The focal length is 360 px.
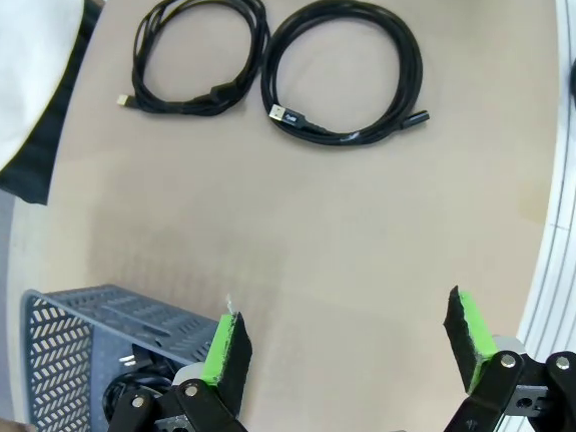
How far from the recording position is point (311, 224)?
1.190 ft

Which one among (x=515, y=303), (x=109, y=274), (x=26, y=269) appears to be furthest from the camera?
(x=26, y=269)

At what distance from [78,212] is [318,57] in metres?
0.341

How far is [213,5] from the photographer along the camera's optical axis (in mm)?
383

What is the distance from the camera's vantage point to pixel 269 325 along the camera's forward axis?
368 millimetres

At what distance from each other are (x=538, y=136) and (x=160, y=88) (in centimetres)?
43.2

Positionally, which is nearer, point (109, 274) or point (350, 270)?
point (350, 270)

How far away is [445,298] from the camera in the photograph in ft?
1.119

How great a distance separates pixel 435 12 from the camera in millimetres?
344

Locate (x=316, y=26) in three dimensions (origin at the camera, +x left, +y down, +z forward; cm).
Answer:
(-3.0, -20.9, 36.4)

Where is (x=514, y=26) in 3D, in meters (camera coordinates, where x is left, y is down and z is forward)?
(-0.265, -0.227, 0.329)

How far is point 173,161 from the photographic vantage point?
386 millimetres

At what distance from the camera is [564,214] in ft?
1.458

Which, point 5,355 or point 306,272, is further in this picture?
point 5,355

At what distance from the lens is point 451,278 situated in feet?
1.117

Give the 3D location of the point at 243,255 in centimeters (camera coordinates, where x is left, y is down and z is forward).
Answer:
(4.6, 4.0, 37.2)

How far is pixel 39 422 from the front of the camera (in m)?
0.300

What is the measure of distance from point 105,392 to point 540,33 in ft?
2.265

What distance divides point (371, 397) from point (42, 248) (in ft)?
1.496

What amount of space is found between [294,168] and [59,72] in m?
0.339

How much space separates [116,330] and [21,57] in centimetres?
36.2

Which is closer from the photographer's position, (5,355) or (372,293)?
(372,293)

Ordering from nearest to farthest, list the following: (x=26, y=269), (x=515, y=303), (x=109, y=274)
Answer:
(x=515, y=303) < (x=109, y=274) < (x=26, y=269)
